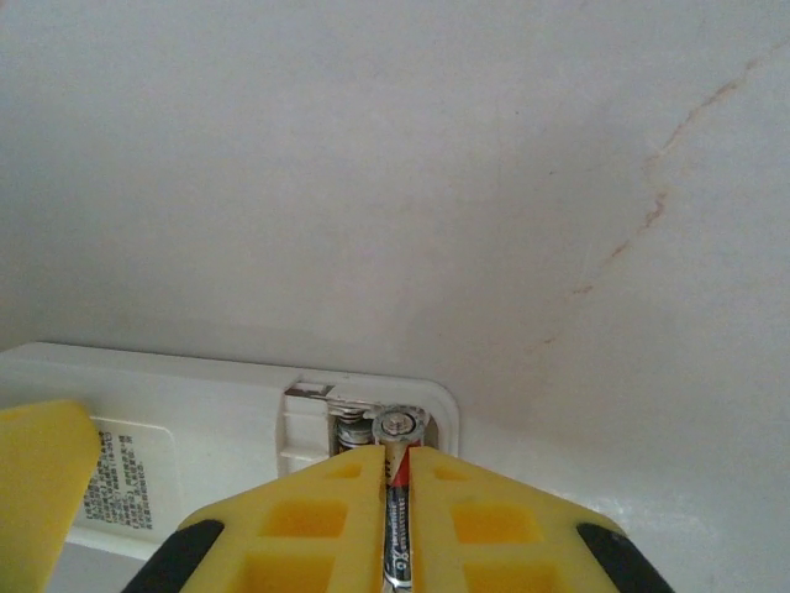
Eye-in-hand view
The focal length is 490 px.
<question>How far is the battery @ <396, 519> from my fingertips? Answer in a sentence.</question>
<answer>Measured from the fingertips, the battery @ <396, 519> is 1.1 cm away.</answer>
